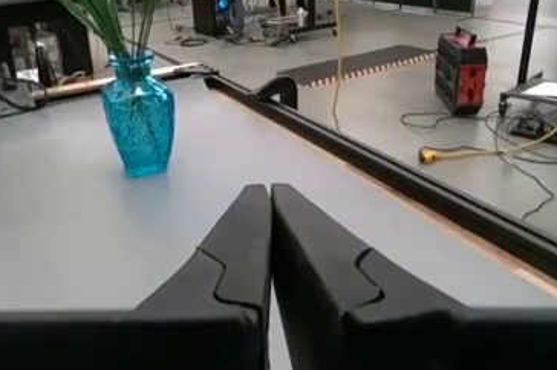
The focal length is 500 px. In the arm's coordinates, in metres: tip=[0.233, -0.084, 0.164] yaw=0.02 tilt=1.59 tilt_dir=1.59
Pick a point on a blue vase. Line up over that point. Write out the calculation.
Blue vase: pixel (140, 98)
Going straight down, the gripper lands: below the image
Error right in the image ≈ -0.102 m
Error up in the image ≈ 0.402 m
Image right, in the arm's axes = (cos(yaw), sin(yaw)) = (cos(0.02), sin(0.02)) = (1.000, 0.020)
Image up, in the arm's axes = (-sin(yaw), cos(yaw)) = (-0.020, 1.000)
Move = error right × image right + error up × image up = -0.102 × (1.000, 0.020) + 0.402 × (-0.020, 1.000) = (-0.110, 0.400) m
Goal = tip + move = (0.233, -0.084) + (-0.110, 0.400) = (0.123, 0.316) m
Distance to move = √((-0.110)² + 0.400²) = 0.415 m
Lined up before the move (within 0.02 m)? 0.415 ≥ 0.02, so no
